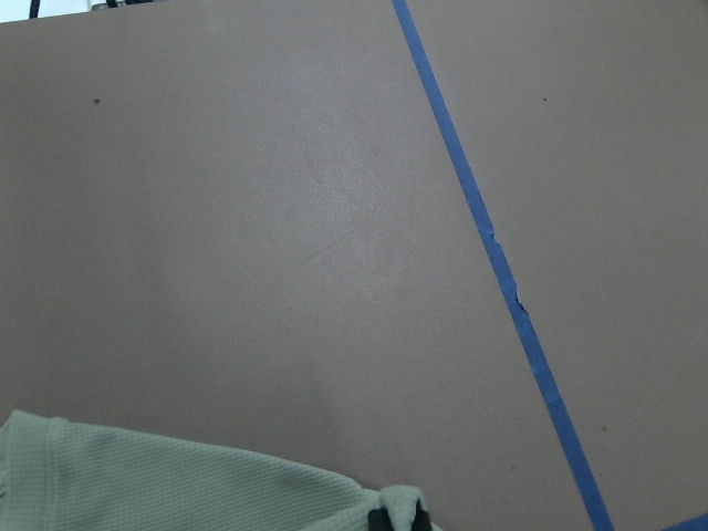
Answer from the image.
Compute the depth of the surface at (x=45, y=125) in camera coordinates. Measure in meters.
About 0.313 metres.

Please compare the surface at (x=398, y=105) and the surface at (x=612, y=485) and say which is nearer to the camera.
The surface at (x=612, y=485).

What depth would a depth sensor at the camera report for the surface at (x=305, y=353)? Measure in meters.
About 0.271 metres.

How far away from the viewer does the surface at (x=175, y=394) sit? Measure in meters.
About 0.257 metres.

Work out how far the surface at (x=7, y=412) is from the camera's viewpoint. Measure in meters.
About 0.248 metres.

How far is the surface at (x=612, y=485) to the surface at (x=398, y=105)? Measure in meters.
About 0.254 metres.

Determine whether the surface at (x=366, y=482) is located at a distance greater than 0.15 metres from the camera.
Yes.

